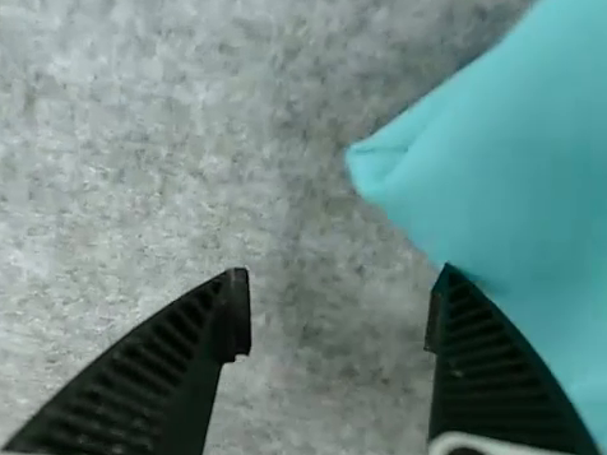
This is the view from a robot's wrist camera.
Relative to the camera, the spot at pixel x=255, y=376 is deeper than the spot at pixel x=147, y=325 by 76 millimeters.
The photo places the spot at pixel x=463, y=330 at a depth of 106 millimeters.
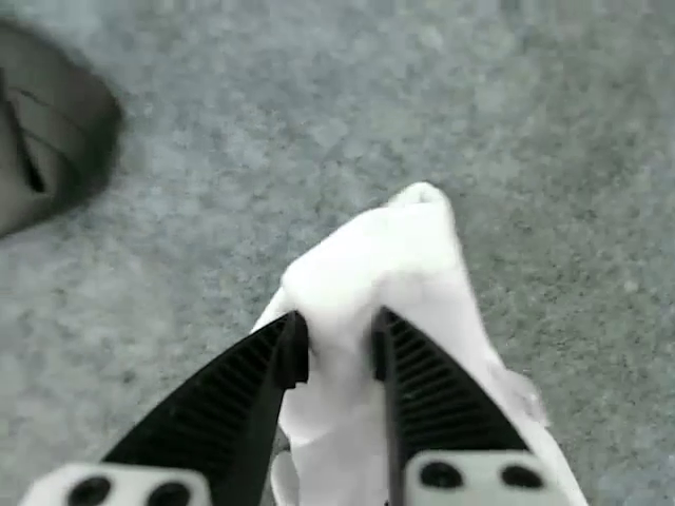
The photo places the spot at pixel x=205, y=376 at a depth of 101 millimeters.
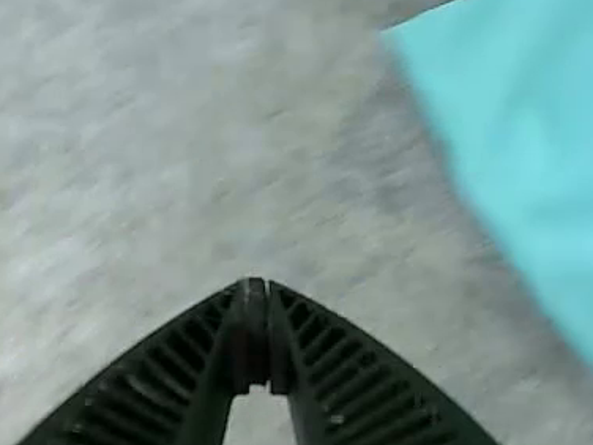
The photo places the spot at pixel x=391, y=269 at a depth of 233 millimeters.
